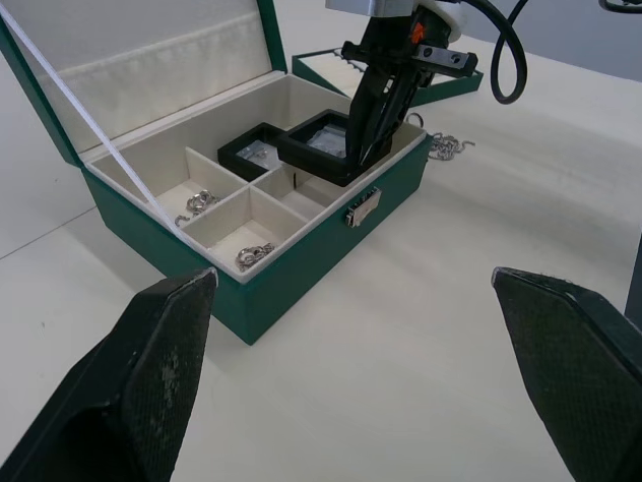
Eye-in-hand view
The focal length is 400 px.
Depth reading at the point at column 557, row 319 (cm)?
7.5
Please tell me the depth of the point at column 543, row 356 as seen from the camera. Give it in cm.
8.1
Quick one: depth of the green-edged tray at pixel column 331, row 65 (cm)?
52.5
